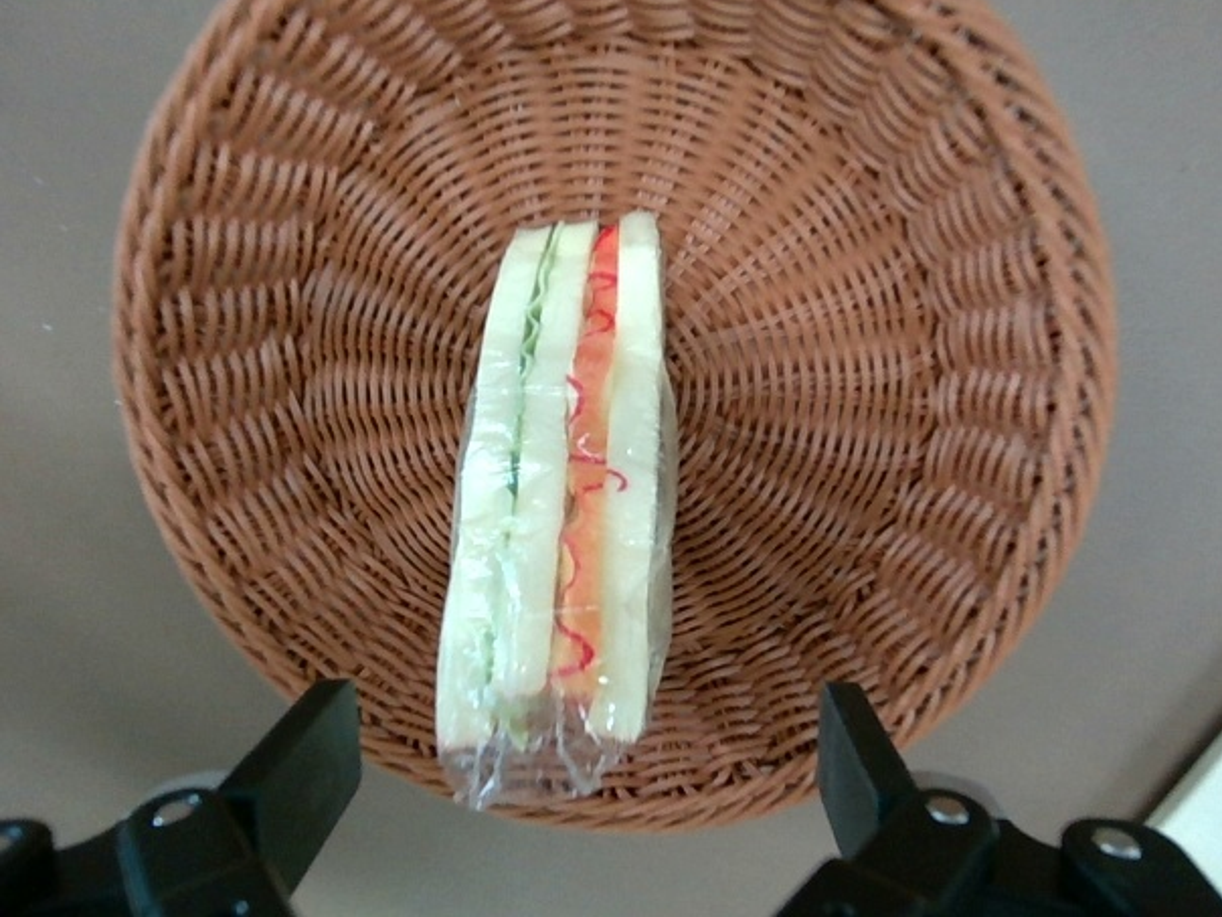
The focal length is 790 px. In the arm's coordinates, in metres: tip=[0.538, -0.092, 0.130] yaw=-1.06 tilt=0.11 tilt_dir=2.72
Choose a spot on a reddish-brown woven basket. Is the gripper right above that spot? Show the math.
Reddish-brown woven basket: at (846, 148)
Going straight down, the gripper lands at: (604, 657)
Gap right in the image ≈ 0.065 m
Gap up in the image ≈ 0.120 m
Image right, in the arm's axes = (cos(yaw), sin(yaw)) = (cos(-1.06), sin(-1.06)) = (0.489, -0.872)
Image up, in the arm's axes = (-sin(yaw), cos(yaw)) = (0.872, 0.489)
Move = gap right · image right + gap up · image up = 0.065 · (0.489, -0.872) + 0.120 · (0.872, 0.489) = (0.136, 0.002) m
Goal = tip + move = (0.538, -0.092) + (0.136, 0.002) = (0.674, -0.090) m
Distance to move = √(0.136² + 0.002²) = 0.136 m
Lined up (within 0.02 m)? 0.136 ≥ 0.02, so no
